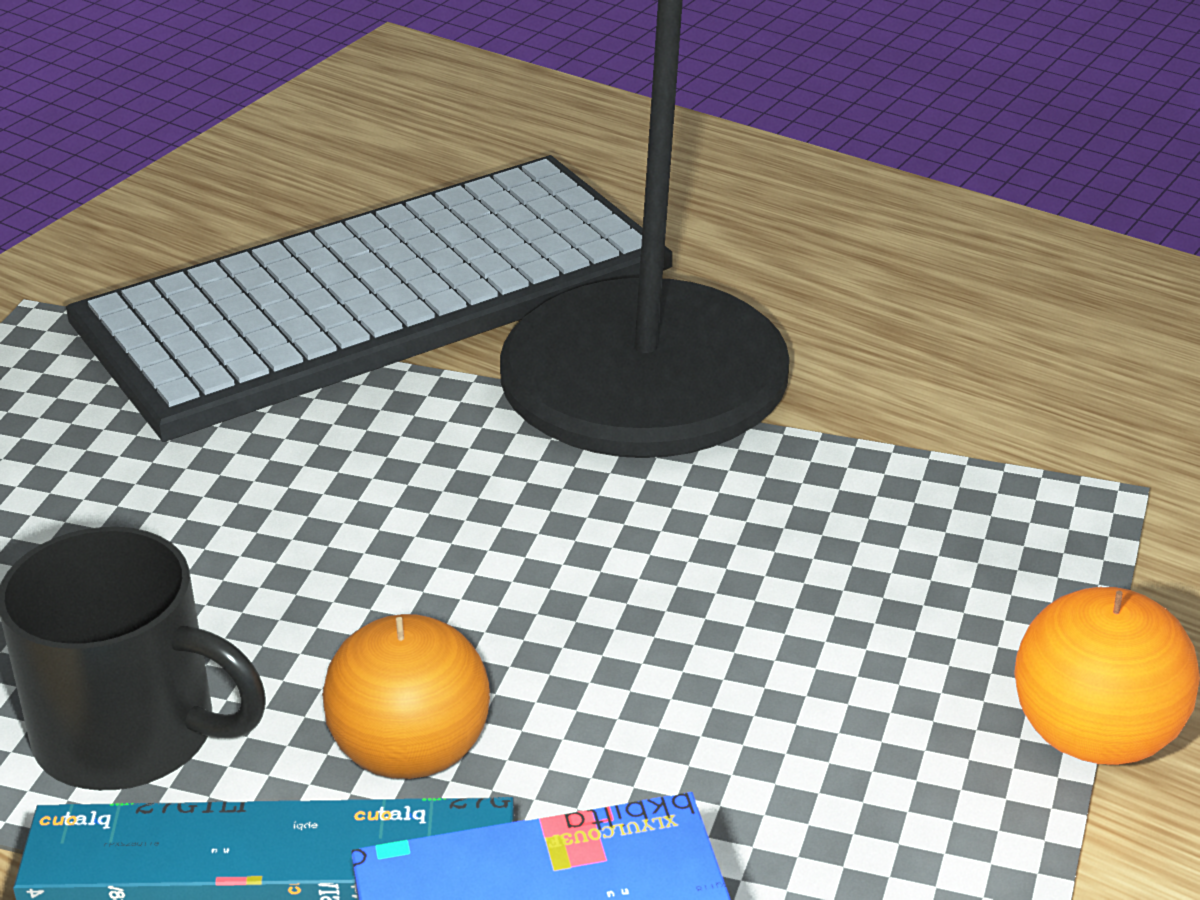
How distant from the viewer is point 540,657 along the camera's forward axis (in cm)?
95.8

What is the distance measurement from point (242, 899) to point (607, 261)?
48.9cm

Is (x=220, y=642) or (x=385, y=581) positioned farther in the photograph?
(x=385, y=581)

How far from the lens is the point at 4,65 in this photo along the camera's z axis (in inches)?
121.80

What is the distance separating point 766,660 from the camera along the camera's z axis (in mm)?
953

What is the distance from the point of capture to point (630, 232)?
1214 mm

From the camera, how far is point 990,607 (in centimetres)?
97.9

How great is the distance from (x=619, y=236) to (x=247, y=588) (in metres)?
0.326

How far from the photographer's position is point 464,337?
1.158 meters

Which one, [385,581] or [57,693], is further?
[385,581]

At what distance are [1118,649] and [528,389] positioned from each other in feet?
1.145

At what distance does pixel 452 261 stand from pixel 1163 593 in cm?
42.5

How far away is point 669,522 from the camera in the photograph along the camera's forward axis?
103.3cm

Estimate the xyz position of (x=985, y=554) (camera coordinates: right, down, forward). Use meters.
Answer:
(0.177, 0.048, 1.009)

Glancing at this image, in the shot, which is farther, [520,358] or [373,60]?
[373,60]

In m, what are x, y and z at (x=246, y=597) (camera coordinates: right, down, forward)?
(-0.160, 0.067, 0.994)

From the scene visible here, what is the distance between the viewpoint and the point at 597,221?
4.016 feet
